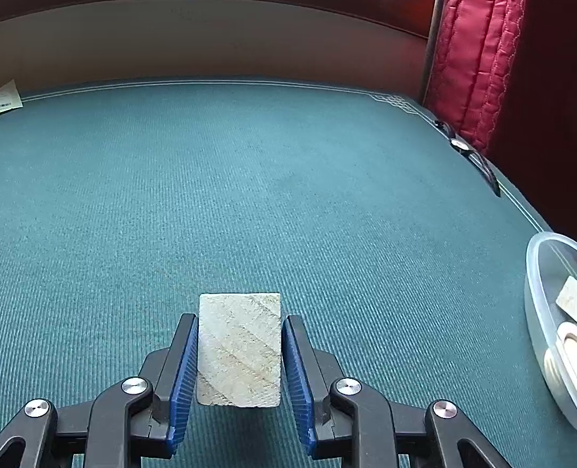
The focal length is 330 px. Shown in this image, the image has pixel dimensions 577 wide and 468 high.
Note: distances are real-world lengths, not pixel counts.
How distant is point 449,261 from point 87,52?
1.729 feet

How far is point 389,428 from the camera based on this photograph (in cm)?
6.5

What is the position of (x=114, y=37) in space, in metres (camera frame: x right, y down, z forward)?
(-0.244, -0.296, 0.372)

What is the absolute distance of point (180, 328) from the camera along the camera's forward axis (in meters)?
0.10

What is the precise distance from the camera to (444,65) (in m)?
0.47

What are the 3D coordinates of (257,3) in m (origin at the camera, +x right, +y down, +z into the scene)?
(-0.034, -0.361, 0.422)

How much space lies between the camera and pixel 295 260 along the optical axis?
0.21 meters

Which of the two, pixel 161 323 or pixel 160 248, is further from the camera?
pixel 160 248

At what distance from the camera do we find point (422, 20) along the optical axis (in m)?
0.52

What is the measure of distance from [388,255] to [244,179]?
0.13 meters

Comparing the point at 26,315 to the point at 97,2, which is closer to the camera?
the point at 26,315

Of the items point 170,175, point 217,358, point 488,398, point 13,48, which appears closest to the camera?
point 217,358

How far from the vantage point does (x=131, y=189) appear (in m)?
0.22

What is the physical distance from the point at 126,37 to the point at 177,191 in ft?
1.10

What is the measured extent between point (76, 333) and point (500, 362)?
26.1 centimetres

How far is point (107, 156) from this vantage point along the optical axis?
248 mm

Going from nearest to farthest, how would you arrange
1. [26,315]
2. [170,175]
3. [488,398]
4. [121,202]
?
1. [26,315]
2. [488,398]
3. [121,202]
4. [170,175]

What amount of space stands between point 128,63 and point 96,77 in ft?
0.18

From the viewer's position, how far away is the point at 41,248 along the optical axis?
16.6 cm

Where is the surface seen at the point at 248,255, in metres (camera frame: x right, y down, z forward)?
(-0.025, 0.014, 0.202)

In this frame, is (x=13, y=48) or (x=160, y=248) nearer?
(x=160, y=248)

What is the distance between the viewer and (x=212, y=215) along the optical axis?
22.1 centimetres

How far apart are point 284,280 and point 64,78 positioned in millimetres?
460
